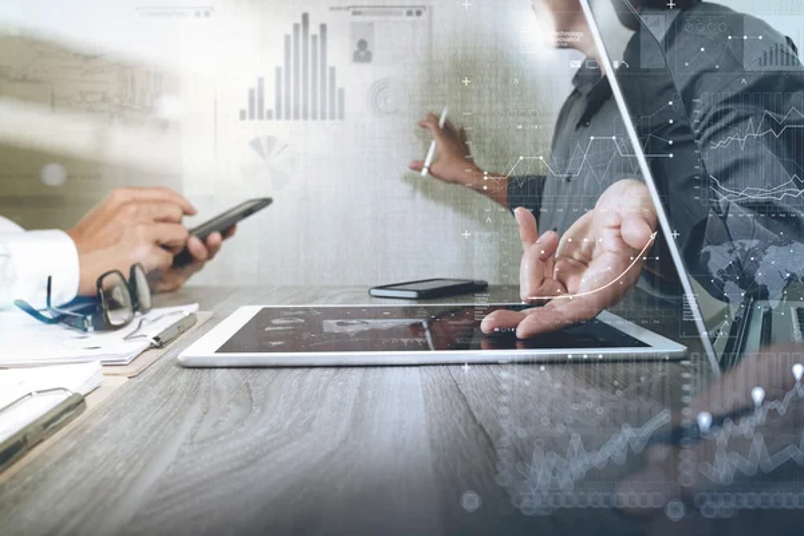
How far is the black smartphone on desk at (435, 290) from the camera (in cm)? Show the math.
Edge pixels: (369, 295), (487, 282)
Actual size ≈ 19.1 cm
Size in pixels = √((487 - 369)² + (295 - 282)²) = 119 px
Focal length ≈ 690 px
Depth = focal length · actual size / size in pixels = 690 · 19.1 / 119 = 110.7 cm
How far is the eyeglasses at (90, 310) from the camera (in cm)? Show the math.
Edge pixels: (14, 305), (150, 285)
Actual size ≈ 16.7 cm
Size in pixels = √((150 - 14)² + (305 - 285)²) = 137 px
Depth = focal length · actual size / size in pixels = 690 · 16.7 / 137 = 84.1 cm
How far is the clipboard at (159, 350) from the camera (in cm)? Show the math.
Edge pixels: (103, 375), (213, 314)
Actual size ≈ 10.7 cm
Size in pixels = √((213 - 103)² + (375 - 314)²) = 126 px
Depth = focal length · actual size / size in pixels = 690 · 10.7 / 126 = 58.6 cm
